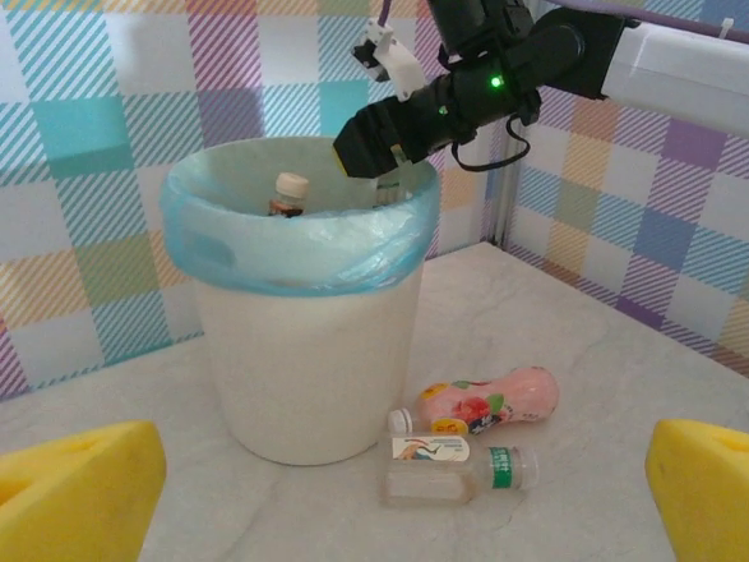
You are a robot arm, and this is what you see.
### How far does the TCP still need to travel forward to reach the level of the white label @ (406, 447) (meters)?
0.295 m

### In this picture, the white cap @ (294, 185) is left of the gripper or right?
left

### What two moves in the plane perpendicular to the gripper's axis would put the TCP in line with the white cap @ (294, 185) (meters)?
left: 0.107 m, down: 0.084 m

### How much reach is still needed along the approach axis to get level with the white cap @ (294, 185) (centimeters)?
41.5 cm

